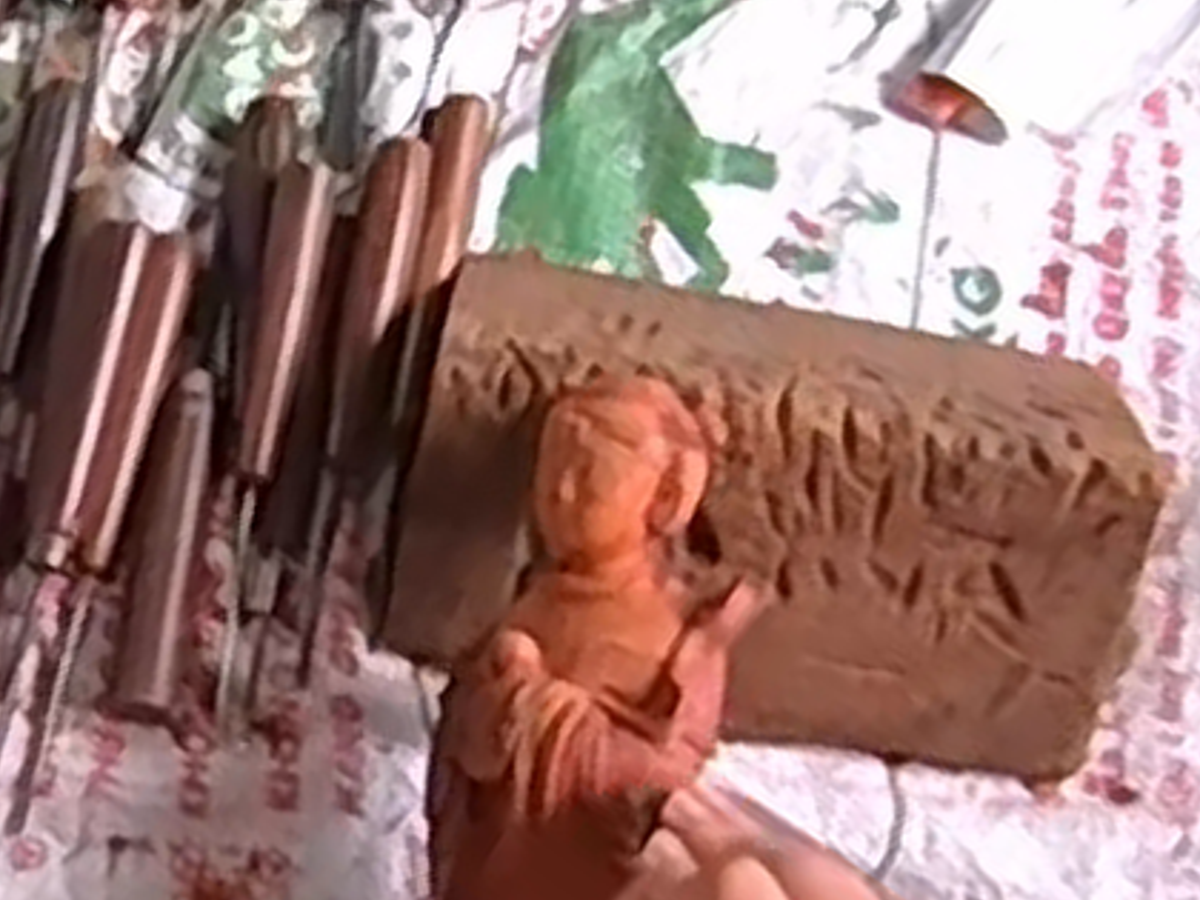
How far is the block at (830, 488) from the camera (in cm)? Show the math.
Opposite edges: (403, 458), (1137, 593)
Physical size ≈ 22.0 cm
Size in pixels = √((1137 − 403)² + (593 − 458)²) = 746 px
Focal length ≈ 2130 px
Depth = focal length × physical size / size in pixels = 2130 × 22.0 / 746 = 62.8 cm
